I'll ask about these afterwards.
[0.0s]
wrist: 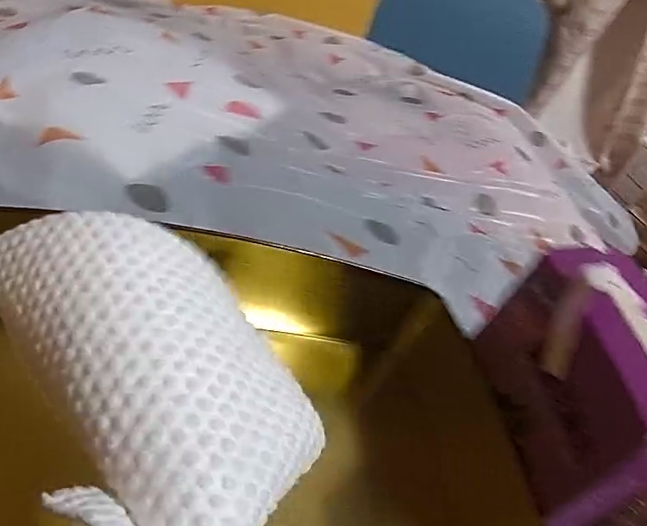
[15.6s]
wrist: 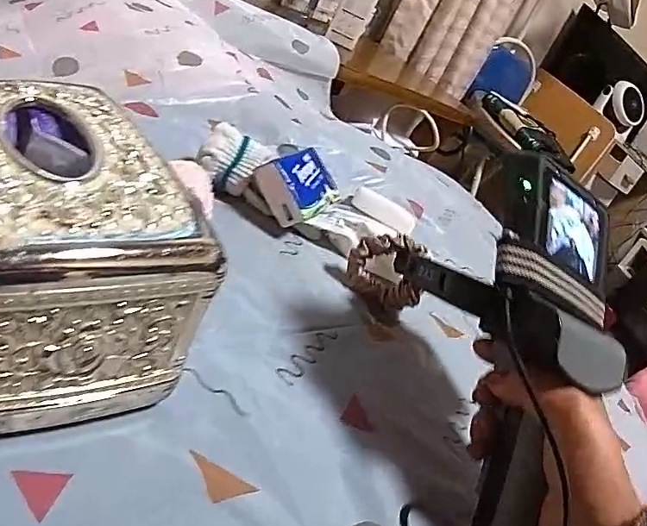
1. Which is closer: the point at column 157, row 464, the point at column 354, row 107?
the point at column 157, row 464
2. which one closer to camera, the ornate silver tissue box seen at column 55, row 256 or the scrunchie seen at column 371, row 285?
the ornate silver tissue box
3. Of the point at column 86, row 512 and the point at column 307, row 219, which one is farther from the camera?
the point at column 307, row 219
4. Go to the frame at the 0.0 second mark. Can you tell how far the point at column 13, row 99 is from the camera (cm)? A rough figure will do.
~37 centimetres
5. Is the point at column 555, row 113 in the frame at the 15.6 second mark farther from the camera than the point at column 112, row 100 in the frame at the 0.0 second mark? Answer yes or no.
yes
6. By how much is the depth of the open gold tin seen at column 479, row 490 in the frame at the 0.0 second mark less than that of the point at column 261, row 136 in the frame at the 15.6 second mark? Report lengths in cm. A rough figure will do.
34 centimetres
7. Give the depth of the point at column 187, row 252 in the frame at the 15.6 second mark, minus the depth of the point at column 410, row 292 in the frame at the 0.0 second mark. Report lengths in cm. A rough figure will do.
-9 centimetres
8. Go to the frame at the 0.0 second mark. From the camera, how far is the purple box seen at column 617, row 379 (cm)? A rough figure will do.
~18 centimetres
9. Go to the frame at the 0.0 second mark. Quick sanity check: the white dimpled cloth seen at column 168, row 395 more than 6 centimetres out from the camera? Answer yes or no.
yes
